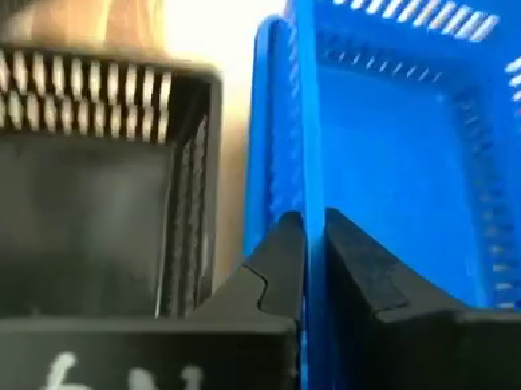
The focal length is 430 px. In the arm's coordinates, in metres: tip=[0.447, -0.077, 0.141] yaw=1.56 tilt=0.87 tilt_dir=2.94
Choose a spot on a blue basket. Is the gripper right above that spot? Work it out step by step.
Blue basket: at (431, 166)
Where the gripper would land: (302, 228)
Gap right in the picture ≈ 0.084 m
Gap up in the picture ≈ 0.055 m
Picture right, in the arm's axes = (cos(yaw), sin(yaw)) = (cos(1.56), sin(1.56)) = (0.011, 1.000)
Picture up, in the arm's axes = (-sin(yaw), cos(yaw)) = (-1.000, 0.011)
Move = gap right × picture right + gap up × picture up = 0.084 × (0.011, 1.000) + 0.055 × (-1.000, 0.011) = (-0.054, 0.085) m
New position = tip + move = (0.447, -0.077) + (-0.054, 0.085) = (0.393, 0.008) m
Distance to move = √((-0.054)² + 0.085²) = 0.101 m
Lined up (within 0.02 m)? 0.101 ≥ 0.02, so no
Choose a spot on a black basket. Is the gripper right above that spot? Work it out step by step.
Black basket: at (58, 195)
Where the gripper would land: (302, 228)
Gap right in the picture ≈ -0.085 m
Gap up in the picture ≈ 0.045 m
Picture right, in the arm's axes = (cos(yaw), sin(yaw)) = (cos(1.56), sin(1.56)) = (0.011, 1.000)
Picture up, in the arm's axes = (-sin(yaw), cos(yaw)) = (-1.000, 0.011)
Move = gap right × picture right + gap up × picture up = -0.085 × (0.011, 1.000) + 0.045 × (-1.000, 0.011) = (-0.046, -0.085) m
New position = tip + move = (0.447, -0.077) + (-0.046, -0.085) = (0.401, -0.162) m
Distance to move = √((-0.046)² + (-0.085)²) = 0.097 m
Lined up (within 0.02 m)? 0.097 ≥ 0.02, so no
